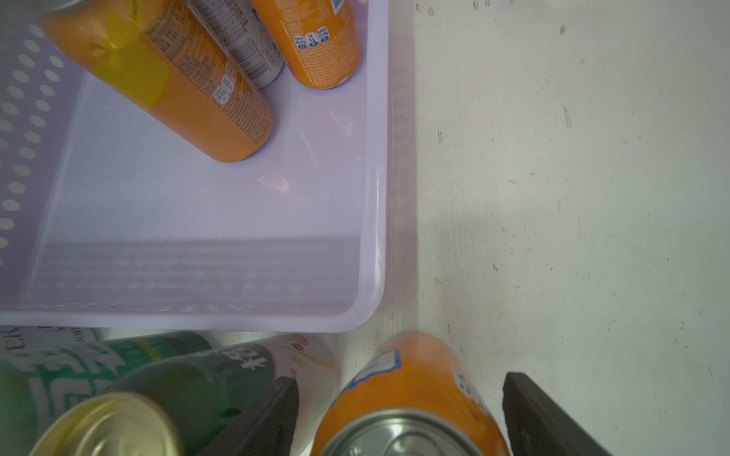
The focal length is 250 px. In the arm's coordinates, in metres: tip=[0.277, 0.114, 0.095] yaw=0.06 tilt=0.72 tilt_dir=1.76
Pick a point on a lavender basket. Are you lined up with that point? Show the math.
Lavender basket: pixel (197, 197)
Spot straight below the gripper: (386, 383)
Gap right in the picture ≈ -0.173 m
Gap up in the picture ≈ 0.110 m
Picture right, in the arm's axes = (cos(yaw), sin(yaw)) = (cos(0.06), sin(0.06)) = (0.998, 0.060)
Picture up, in the arm's axes = (-sin(yaw), cos(yaw)) = (-0.060, 0.998)
Move = gap right * picture right + gap up * picture up = -0.173 * (0.998, 0.060) + 0.110 * (-0.060, 0.998) = (-0.179, 0.099) m
Goal = tip + move = (0.277, 0.114) + (-0.179, 0.099) = (0.098, 0.213) m
Length of the move = sqrt((-0.179)^2 + 0.099^2) = 0.205 m
Lined up (within 0.02 m)? 0.205 >= 0.02, so no
